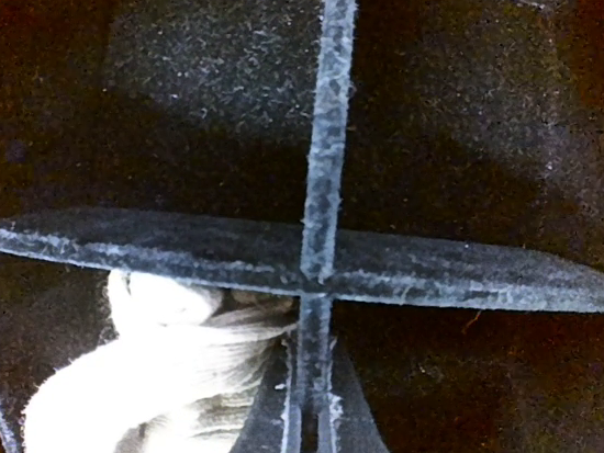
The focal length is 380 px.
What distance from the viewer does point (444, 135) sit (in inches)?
5.64

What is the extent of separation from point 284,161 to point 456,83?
80 mm

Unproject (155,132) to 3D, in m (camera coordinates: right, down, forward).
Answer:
(-0.058, -0.037, 0.138)

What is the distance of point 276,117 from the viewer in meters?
0.137

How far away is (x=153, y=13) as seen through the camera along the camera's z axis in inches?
5.30

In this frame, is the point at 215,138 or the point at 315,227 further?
the point at 215,138

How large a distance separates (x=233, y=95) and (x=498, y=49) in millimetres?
117

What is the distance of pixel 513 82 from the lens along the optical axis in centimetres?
14.0

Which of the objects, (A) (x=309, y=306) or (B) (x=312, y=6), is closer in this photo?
(A) (x=309, y=306)

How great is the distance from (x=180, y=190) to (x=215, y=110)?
3.4 centimetres

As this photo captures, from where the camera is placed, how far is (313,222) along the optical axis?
0.073 meters

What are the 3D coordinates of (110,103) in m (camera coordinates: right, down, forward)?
(-0.080, -0.051, 0.138)

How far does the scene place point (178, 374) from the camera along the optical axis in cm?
8.7

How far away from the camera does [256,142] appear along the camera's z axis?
0.138 meters

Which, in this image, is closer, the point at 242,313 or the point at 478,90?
the point at 242,313

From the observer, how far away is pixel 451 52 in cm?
14.0

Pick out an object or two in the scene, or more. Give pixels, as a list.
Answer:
- tan ribbed sock (151, 403)
- divider wall (325, 128)

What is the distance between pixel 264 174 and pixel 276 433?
0.313 ft
